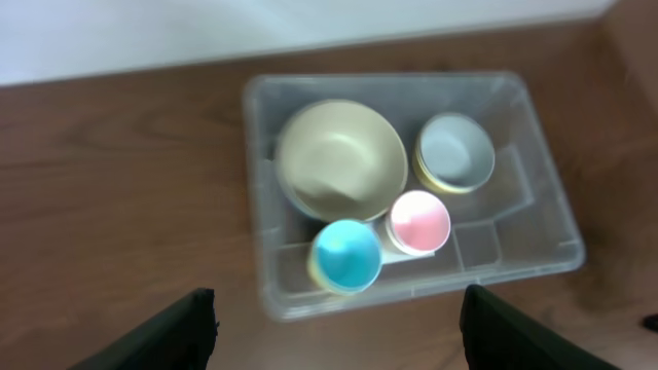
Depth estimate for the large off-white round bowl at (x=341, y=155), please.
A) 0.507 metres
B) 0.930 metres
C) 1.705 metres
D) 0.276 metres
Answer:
A
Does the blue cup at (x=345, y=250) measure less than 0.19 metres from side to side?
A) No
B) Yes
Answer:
B
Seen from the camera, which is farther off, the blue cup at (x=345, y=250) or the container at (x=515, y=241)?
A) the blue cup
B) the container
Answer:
B
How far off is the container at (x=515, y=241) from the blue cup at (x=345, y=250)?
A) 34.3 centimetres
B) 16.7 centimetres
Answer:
A
